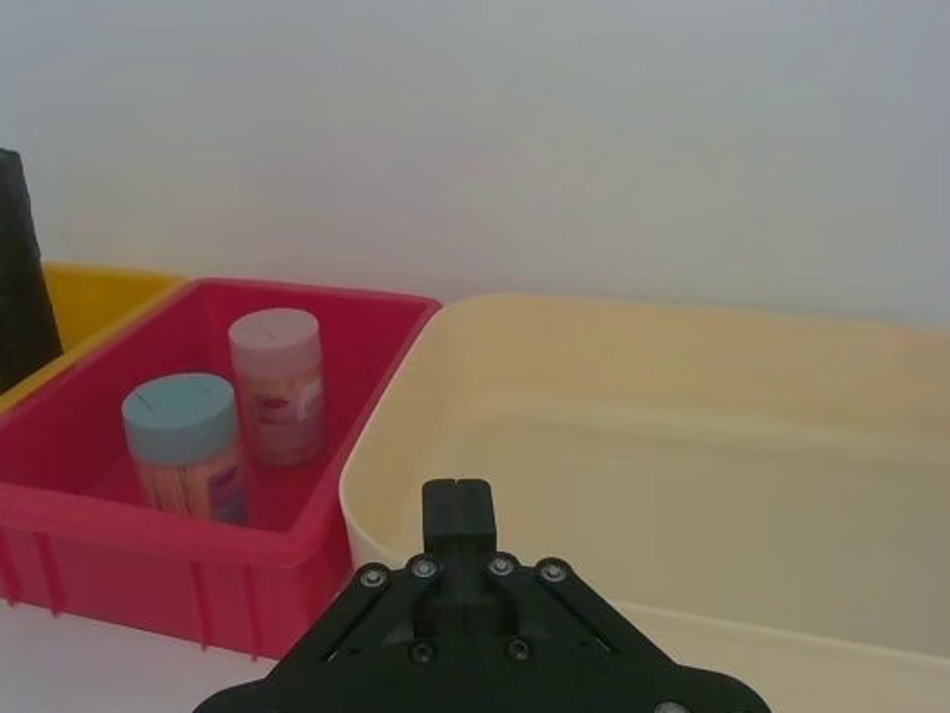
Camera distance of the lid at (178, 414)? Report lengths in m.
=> approximately 0.309 metres
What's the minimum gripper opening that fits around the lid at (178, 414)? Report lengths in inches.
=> approximately 1.8 inches
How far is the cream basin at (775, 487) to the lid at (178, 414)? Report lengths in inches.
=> approximately 12.7 inches
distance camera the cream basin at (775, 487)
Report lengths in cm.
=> approximately 40.1 centimetres
